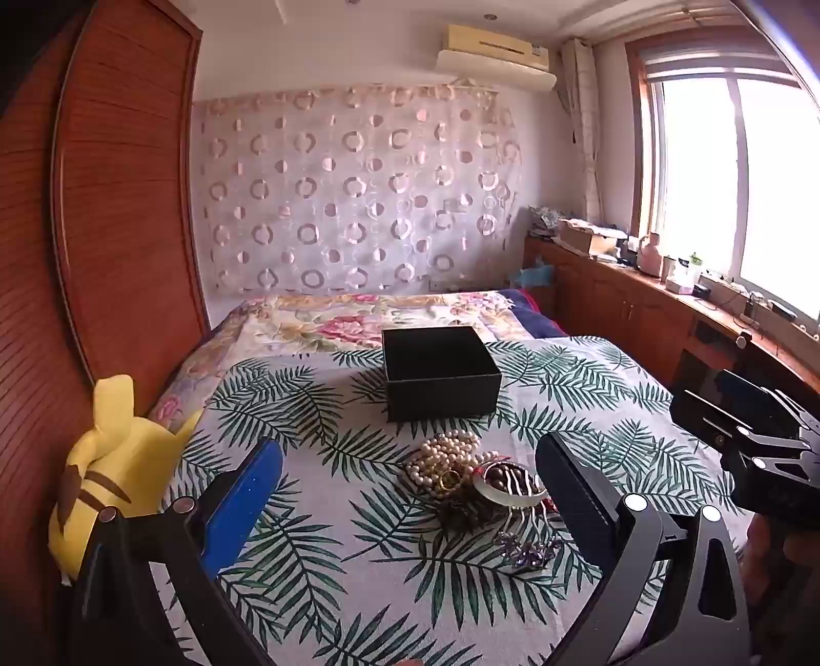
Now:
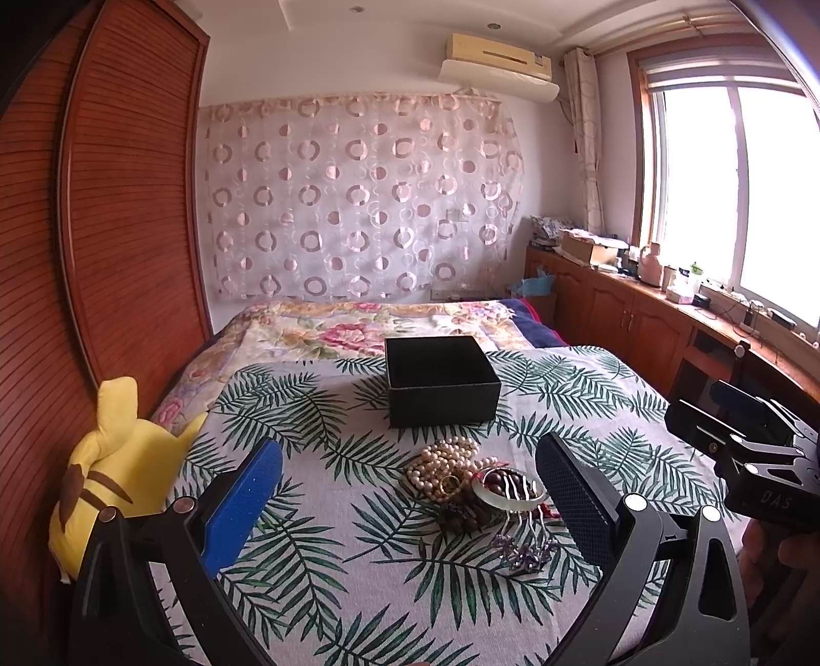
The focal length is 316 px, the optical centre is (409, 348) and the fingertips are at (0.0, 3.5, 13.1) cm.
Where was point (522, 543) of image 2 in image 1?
[524, 540]
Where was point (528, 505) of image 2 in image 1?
[531, 500]
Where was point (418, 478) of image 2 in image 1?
[418, 473]
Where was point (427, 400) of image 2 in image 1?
[425, 393]
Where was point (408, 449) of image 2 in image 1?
[407, 443]
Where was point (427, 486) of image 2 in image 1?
[426, 481]
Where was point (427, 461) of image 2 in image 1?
[426, 456]
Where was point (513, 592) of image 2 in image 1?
[516, 591]
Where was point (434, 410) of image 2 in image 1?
[433, 402]
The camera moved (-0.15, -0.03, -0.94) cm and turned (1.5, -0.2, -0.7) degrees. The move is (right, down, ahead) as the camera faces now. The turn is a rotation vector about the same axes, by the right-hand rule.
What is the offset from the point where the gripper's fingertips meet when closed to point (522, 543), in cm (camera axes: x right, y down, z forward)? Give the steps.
Same point in image 1: (524, 540)
Lens distortion: too large to triangulate
Depth by eye: about 21.8 cm
Right of the camera: about 9.6 cm
Down from the camera: about 16.6 cm
From the fingertips = (right, down, depth) - fingertips = (9.6, 16.6, 21.8) - (0.0, 3.5, 13.1) = (9.6, 13.1, 8.7) cm
If I closed now, would that point be between the fingertips? no
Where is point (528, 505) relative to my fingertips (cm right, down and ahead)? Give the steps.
Same point in image 1: (531, 500)
Lens distortion: too large to triangulate
Depth by eye: about 23.3 cm
Right of the camera: about 10.2 cm
Down from the camera: about 13.5 cm
From the fingertips = (right, down, depth) - fingertips = (10.2, 13.5, 23.3) - (0.0, 3.5, 13.1) = (10.2, 10.0, 10.2) cm
If I closed now, would that point be between the fingertips? no
